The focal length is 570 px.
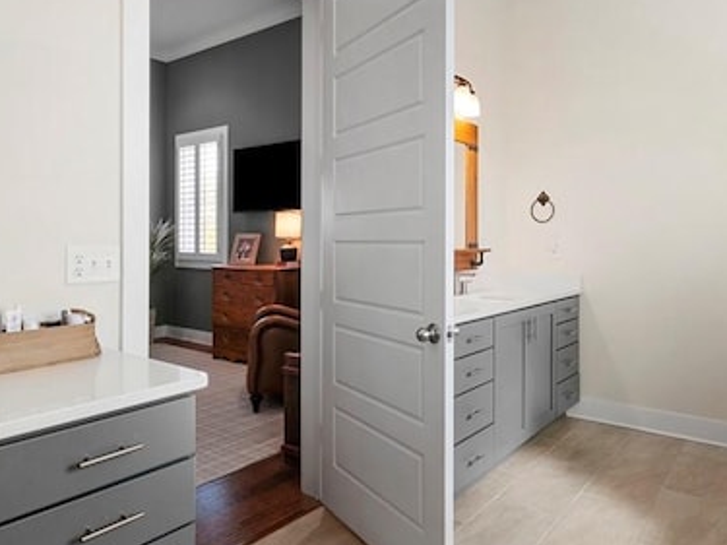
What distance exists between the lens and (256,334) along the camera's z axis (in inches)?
150

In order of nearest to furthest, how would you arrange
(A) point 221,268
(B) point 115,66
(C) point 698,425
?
(B) point 115,66, (C) point 698,425, (A) point 221,268

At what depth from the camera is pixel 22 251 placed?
154 centimetres

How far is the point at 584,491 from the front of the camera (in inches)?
106

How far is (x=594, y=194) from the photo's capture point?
11.8 feet

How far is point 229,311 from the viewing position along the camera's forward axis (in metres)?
5.38

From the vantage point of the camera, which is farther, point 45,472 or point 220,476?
point 220,476

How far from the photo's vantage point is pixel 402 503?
2.00m

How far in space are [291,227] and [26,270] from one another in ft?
12.1

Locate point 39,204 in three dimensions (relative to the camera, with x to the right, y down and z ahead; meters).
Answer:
(-0.90, -0.19, 1.57)

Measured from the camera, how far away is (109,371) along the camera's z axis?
4.51ft

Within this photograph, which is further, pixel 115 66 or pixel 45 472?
pixel 115 66

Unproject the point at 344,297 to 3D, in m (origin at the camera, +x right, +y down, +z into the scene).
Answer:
(-0.08, 0.10, 2.34)

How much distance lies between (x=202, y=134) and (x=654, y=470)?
5136 mm

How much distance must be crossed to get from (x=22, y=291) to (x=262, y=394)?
248 centimetres

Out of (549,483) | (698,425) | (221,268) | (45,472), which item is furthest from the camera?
(221,268)

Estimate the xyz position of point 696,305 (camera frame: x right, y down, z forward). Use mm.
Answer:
(1931, 183, 3300)

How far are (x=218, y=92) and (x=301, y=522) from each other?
15.5 feet

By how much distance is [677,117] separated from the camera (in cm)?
329

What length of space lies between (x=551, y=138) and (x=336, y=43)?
6.51 ft

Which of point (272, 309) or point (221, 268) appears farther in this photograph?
point (221, 268)

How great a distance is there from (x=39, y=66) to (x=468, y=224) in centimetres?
249

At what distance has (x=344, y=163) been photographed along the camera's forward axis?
2286 mm
